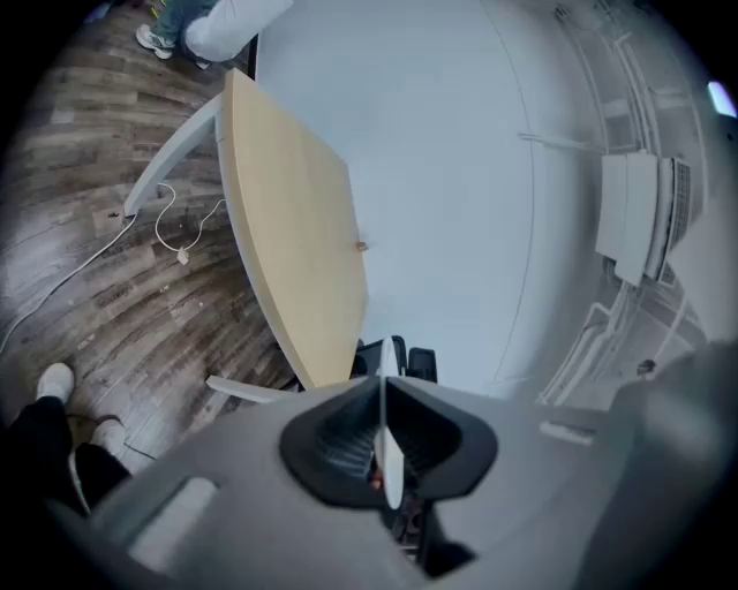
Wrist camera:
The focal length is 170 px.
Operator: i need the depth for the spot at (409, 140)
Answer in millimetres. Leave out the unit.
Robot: 903
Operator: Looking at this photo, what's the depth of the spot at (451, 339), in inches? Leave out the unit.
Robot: 61.7
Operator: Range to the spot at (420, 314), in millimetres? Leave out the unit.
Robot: 1464
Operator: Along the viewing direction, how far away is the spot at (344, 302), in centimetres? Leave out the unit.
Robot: 80.8
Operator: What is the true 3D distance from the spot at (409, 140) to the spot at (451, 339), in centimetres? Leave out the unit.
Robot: 167.1
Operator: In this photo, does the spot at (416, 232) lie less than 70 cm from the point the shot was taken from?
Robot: Nope.
